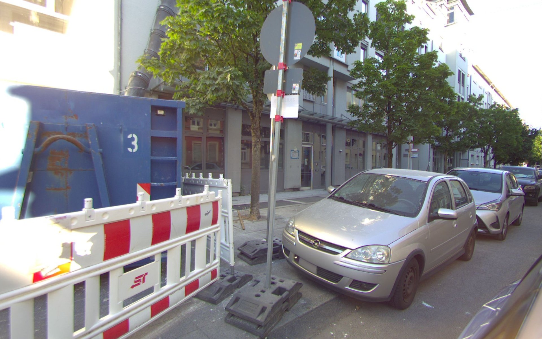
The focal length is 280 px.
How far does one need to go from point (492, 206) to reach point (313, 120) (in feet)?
30.5

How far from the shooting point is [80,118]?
2958 mm

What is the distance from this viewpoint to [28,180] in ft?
8.68

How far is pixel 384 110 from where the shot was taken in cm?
1204

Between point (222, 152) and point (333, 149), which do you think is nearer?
point (222, 152)

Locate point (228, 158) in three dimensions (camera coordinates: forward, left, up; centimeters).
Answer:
(1110, 155, 30)

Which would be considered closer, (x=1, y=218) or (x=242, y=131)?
(x=1, y=218)

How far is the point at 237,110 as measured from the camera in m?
11.1

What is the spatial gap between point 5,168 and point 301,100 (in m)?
2.89

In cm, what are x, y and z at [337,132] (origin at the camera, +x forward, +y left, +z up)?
(1615, -404, 185)

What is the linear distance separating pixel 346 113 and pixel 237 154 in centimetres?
830

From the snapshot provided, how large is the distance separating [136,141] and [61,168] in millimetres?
769

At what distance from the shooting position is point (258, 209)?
817 centimetres

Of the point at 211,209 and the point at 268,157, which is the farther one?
the point at 268,157

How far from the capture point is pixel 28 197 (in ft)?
8.98

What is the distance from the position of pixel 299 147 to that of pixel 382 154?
9.33 metres

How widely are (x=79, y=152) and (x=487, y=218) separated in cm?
733

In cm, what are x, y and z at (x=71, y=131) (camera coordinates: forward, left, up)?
(292, 204, 35)

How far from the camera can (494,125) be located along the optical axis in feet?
84.6

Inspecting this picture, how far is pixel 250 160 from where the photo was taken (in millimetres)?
12036

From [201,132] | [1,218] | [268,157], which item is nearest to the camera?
[1,218]

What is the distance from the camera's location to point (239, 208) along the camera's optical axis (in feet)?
27.6

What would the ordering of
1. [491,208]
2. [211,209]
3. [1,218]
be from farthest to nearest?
[211,209], [491,208], [1,218]
